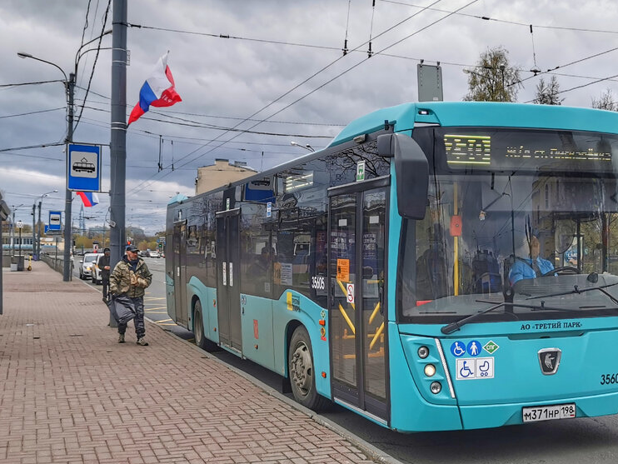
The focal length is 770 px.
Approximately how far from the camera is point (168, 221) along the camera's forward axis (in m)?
16.1

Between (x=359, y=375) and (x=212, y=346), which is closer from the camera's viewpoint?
(x=359, y=375)

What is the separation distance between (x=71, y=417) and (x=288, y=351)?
2.40 metres

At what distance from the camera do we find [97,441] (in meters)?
6.57

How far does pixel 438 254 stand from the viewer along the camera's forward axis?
5927 mm

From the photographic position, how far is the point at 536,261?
6.08 metres

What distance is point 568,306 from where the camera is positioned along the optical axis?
6093 mm

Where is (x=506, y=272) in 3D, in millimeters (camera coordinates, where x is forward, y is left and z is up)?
(5969, -1549, -318)

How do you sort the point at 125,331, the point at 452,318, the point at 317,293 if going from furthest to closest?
1. the point at 125,331
2. the point at 317,293
3. the point at 452,318

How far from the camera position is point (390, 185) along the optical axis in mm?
6236

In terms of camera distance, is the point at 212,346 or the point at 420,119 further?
the point at 212,346

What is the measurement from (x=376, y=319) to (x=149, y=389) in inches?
152

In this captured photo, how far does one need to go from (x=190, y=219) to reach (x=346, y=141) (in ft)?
23.2

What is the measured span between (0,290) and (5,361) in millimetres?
6024

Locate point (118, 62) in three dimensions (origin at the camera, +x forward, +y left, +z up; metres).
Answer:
(15.31, 3.64, 3.25)

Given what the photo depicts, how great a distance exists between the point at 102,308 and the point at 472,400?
18.5 m

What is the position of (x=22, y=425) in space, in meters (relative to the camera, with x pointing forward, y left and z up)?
(7.21, 2.65, -1.79)

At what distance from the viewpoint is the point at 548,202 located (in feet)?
20.2

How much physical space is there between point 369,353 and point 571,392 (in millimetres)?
1684

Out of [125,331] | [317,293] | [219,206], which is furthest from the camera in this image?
[125,331]

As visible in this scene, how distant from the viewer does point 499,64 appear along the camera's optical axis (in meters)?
41.8

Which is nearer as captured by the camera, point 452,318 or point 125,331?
point 452,318

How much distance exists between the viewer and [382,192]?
6357mm
